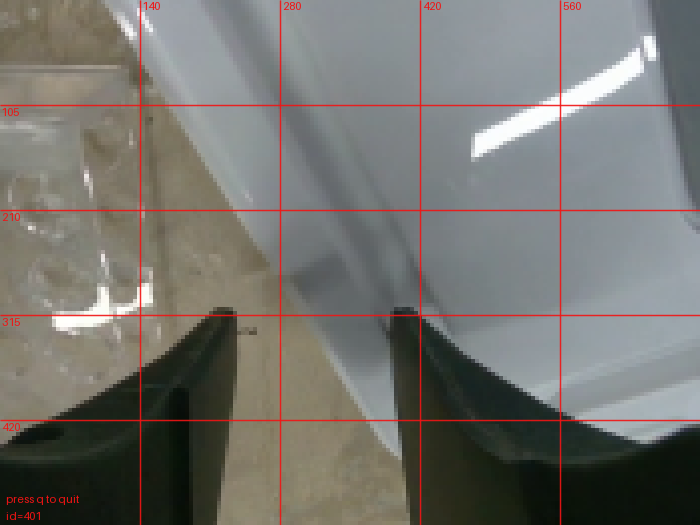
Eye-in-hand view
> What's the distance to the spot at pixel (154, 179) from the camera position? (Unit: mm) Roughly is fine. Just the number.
146
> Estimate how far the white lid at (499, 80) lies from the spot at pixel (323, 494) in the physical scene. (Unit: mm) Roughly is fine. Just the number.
152
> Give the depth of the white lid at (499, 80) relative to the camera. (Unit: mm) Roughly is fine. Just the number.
120
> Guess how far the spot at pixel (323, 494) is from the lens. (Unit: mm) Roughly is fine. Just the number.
210
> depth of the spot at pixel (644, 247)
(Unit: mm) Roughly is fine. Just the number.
140
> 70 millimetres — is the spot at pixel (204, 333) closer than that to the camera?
nope
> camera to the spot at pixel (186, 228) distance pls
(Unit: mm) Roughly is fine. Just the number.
154
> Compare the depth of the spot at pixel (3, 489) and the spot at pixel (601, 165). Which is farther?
spot at pixel (601, 165)
